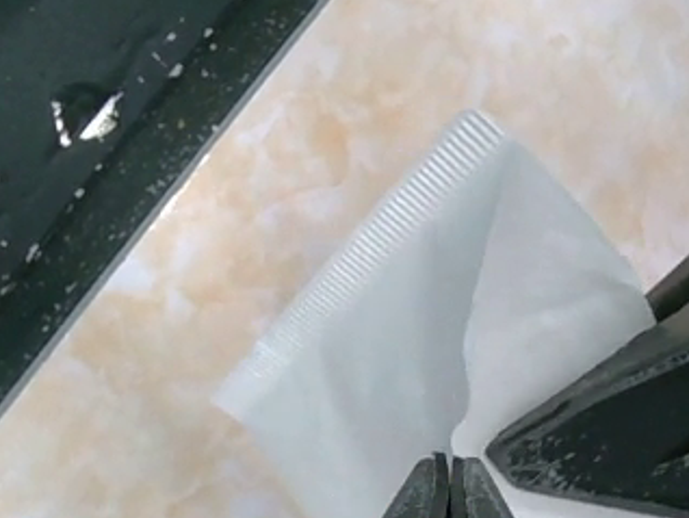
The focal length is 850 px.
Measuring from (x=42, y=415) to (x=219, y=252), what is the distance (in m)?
0.076

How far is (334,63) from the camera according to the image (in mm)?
300

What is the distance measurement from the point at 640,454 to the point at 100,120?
0.190 m

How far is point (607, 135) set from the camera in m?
0.342

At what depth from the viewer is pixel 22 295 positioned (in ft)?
0.901

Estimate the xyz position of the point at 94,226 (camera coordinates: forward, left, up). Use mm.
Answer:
(279, 76, 9)

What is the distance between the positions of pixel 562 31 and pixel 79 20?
171mm

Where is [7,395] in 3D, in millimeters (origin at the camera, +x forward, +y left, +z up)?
(276, 103, -43)

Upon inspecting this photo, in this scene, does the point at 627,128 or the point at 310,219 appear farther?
the point at 627,128

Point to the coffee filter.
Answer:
(432, 304)

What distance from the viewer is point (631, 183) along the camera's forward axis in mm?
349

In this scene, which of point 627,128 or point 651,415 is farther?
point 627,128

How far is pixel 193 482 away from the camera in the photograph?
0.299 m

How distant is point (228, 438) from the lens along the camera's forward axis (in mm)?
301

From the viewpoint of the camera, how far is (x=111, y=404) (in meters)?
0.287

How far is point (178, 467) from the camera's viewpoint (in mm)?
297

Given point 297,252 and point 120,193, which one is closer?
point 120,193

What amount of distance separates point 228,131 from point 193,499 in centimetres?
12.6
